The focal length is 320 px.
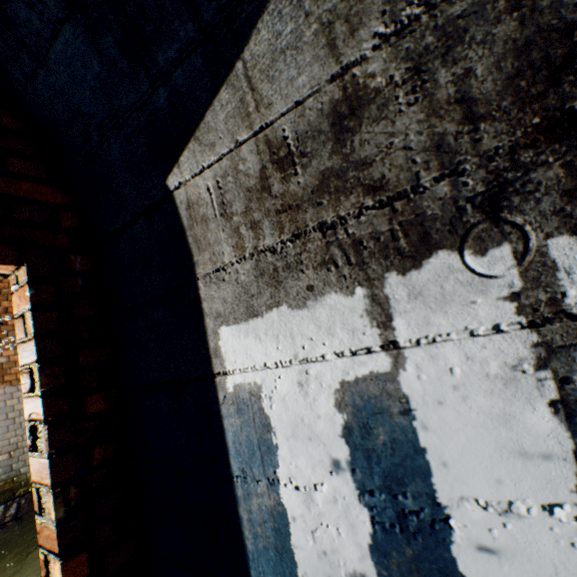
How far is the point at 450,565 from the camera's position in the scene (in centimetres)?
67

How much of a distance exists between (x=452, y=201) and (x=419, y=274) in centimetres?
16

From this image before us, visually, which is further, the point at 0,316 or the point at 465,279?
the point at 0,316

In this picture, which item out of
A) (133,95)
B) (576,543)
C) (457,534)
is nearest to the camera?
(576,543)

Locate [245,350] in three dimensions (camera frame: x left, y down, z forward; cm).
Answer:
(13, 19, 99)

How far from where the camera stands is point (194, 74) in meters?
1.02

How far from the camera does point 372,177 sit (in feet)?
2.55

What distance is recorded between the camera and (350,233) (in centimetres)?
80

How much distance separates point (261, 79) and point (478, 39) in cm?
52

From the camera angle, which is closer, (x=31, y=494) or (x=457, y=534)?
(x=457, y=534)

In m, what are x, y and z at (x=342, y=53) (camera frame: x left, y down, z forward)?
(-0.13, -0.56, 0.80)

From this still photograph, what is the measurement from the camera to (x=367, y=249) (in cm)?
78

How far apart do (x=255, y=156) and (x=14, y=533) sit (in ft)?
19.3

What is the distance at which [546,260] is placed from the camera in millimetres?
594

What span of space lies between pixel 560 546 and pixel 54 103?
78.2 inches

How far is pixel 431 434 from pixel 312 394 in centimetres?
30

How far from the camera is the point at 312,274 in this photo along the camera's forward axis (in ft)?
2.83

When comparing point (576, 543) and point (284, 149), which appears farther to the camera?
point (284, 149)

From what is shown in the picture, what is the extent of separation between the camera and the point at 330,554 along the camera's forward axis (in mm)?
818

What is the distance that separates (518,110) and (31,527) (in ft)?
20.9

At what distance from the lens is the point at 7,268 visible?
1.16 meters

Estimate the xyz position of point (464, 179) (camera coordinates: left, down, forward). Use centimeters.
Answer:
(-36, -22, 67)

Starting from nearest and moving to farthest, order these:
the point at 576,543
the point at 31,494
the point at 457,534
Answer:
the point at 576,543
the point at 457,534
the point at 31,494
